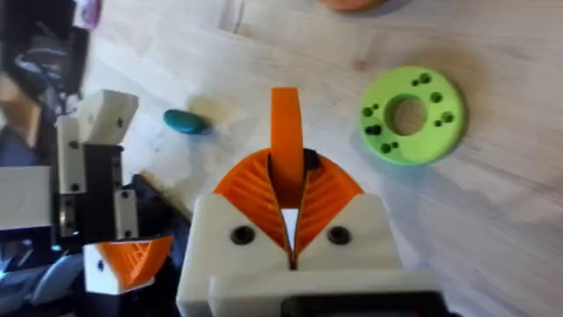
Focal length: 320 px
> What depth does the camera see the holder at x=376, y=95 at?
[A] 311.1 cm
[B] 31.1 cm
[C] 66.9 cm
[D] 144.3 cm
B
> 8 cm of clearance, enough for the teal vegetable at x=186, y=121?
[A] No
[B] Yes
B
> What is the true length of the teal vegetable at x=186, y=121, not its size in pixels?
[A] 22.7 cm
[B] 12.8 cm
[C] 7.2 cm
C
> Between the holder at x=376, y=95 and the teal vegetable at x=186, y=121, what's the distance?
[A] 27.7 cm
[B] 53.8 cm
A
